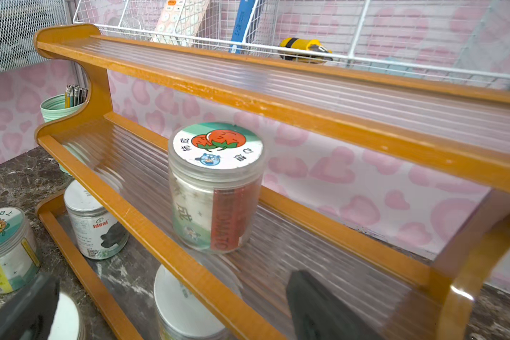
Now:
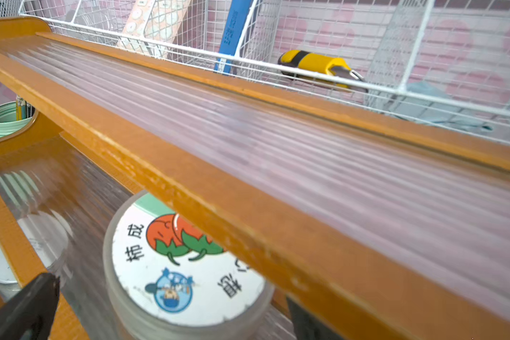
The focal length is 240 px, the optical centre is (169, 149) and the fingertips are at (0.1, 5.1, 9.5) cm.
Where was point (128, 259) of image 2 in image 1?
[183, 150]
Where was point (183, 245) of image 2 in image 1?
[213, 145]
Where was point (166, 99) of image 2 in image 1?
[199, 66]
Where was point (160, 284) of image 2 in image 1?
[202, 157]
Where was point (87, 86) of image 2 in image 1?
[145, 62]
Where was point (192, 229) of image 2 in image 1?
[218, 139]
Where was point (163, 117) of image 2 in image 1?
[199, 73]
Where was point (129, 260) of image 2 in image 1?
[184, 150]
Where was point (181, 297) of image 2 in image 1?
[214, 161]
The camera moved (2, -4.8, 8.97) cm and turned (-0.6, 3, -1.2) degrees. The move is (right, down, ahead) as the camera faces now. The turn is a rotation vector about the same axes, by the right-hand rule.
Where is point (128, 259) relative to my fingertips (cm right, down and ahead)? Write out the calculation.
Match in image 1: (183, 150)
Lens distortion: small
Without the rotation = (183, 150) rotated by (0.6, -3, 1.2) degrees = (170, 148)
Shift in y = 148 − 259 = -111 px
Pixels from centre = 148 − 149 = -1 px
Depth = (focal length × move down − pixels from centre × move ahead) ÷ shift = (240 × (-4.8) − (-1) × 8.97) ÷ (-111) = (-1152 − (-8.97)) ÷ (-111) = -1143.03 ÷ (-111) = 10.3 cm
Right of the camera ≈ -1.8 cm
Down from the camera ≈ 4.4 cm
From the fingertips = (right, down, depth) − fingertips = (-1.8, 4.4, 10.3) − (0.1, 5.1, 9.5) = (-1.9, -0.7, 0.8) cm
Would closing now pinch that exact spot? maybe
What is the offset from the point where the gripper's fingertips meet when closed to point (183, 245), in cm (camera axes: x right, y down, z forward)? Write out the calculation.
Match in image 1: (213, 145)
Lens distortion: small
Without the rotation = (213, 145) rotated by (0.6, -3, 1.2) degrees = (200, 143)
Shift in y = 143 − 245 = -102 px
Pixels from centre = 143 − 149 = -6 px
Depth = (focal length × move down − pixels from centre × move ahead) ÷ shift = (240 × (-4.8) − (-6) × 8.97) ÷ (-102) = (-1152 − (-53.82)) ÷ (-102) = -1098.18 ÷ (-102) = 10.8 cm
Right of the camera ≈ 0.6 cm
Down from the camera ≈ 4.0 cm
From the fingertips = (right, down, depth) − fingertips = (0.6, 4.0, 10.8) − (0.1, 5.1, 9.5) = (0.5, -1.1, 1.3) cm
Would closing now pinch that exact spot? no
